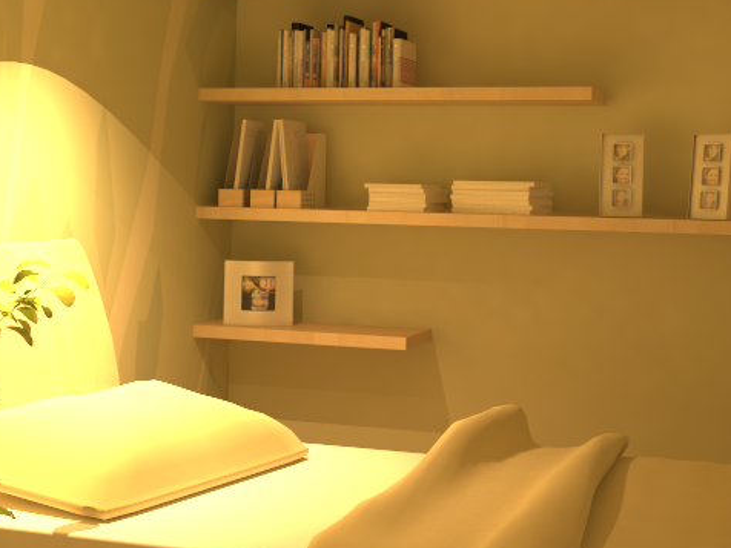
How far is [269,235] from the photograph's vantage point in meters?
4.84

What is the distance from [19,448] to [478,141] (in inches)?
85.8

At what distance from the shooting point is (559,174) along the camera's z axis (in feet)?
14.8

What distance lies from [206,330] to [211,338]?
159 mm

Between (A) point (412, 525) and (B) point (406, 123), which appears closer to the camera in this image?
(A) point (412, 525)

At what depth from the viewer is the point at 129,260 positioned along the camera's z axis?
164 inches

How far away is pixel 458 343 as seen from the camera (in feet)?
15.2

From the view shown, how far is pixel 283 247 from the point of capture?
483 centimetres

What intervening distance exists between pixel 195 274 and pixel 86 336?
1.02 metres

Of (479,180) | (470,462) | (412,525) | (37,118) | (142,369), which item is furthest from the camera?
(479,180)

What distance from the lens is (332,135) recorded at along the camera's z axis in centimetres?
474

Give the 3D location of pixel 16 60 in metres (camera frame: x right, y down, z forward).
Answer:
(-0.92, -0.56, 3.53)

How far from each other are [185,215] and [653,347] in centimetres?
159

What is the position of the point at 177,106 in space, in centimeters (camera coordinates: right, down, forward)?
(-62, -55, 443)

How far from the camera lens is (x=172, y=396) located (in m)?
3.23

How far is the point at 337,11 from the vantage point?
472 cm

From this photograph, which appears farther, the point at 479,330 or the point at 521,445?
the point at 479,330

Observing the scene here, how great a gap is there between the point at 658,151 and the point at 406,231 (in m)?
0.89

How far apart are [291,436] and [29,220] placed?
939 mm

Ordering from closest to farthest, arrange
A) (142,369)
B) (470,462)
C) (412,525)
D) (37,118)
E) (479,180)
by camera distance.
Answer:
(412,525) → (470,462) → (37,118) → (142,369) → (479,180)

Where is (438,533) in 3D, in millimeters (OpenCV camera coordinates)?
(134, 475, 2562)

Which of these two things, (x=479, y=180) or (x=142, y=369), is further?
(x=479, y=180)

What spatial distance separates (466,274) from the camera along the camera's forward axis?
4621 millimetres
